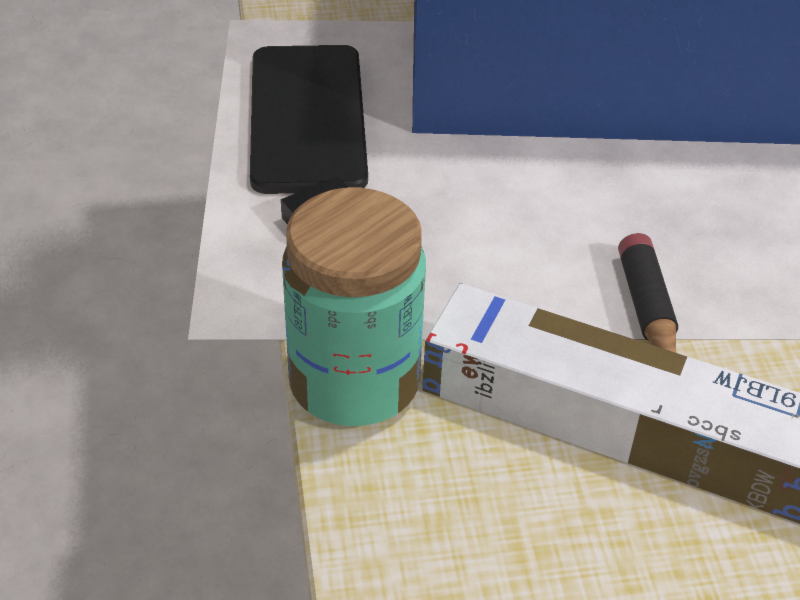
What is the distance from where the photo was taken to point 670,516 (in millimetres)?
571

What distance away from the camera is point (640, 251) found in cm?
66.8

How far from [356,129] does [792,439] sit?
0.328 meters

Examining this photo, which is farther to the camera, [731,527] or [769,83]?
[769,83]

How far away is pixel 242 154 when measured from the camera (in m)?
0.748

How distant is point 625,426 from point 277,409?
0.869 metres

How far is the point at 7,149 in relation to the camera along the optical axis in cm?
172.3

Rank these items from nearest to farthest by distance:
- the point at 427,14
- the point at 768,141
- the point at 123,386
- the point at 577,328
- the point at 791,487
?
the point at 791,487 < the point at 577,328 < the point at 427,14 < the point at 768,141 < the point at 123,386

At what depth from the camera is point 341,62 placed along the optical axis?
2.637 feet

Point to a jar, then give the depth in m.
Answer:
[354, 305], 0.540 m

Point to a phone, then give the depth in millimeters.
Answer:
(306, 118), 761 millimeters

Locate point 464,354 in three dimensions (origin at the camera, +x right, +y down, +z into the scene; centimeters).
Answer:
(3.0, 2.6, 58.8)

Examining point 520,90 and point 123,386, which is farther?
point 123,386

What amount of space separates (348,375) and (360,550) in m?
0.079

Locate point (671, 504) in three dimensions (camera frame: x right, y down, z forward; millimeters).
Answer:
(125, 94, 576)

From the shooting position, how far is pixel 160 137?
1.749 metres

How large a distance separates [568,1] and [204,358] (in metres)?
0.857

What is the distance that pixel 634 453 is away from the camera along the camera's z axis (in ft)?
1.914

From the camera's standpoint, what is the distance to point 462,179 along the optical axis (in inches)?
28.99
